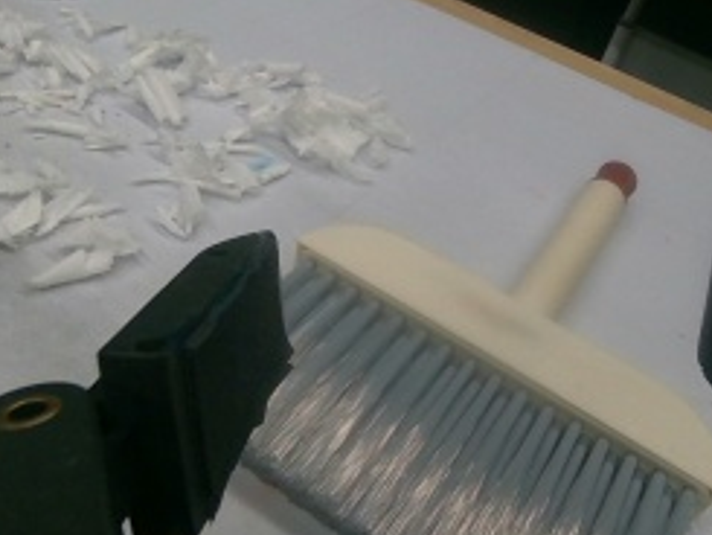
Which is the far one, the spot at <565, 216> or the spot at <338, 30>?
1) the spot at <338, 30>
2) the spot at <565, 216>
1
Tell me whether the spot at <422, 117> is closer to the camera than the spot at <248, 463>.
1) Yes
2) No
2
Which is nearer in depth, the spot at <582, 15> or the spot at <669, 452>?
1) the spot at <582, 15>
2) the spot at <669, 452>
2
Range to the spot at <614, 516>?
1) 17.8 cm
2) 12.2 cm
1
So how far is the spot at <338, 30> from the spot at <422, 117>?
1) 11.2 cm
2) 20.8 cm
1
